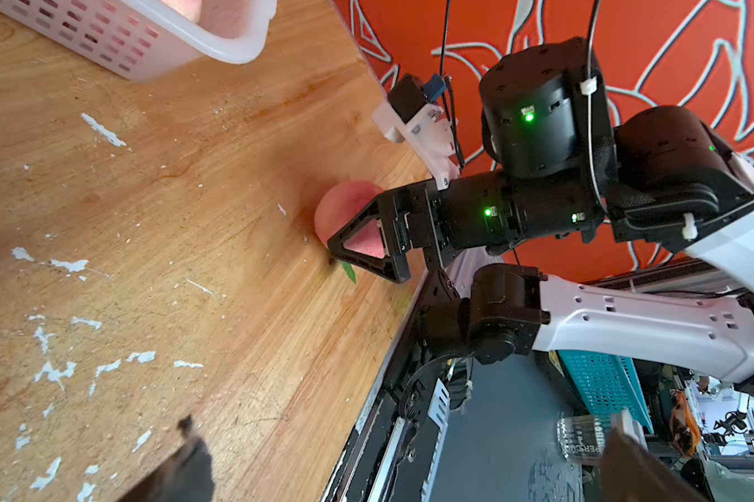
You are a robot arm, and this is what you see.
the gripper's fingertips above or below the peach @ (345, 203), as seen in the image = below
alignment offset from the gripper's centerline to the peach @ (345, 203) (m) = left 0.044 / down 0.035
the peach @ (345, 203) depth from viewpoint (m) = 0.343
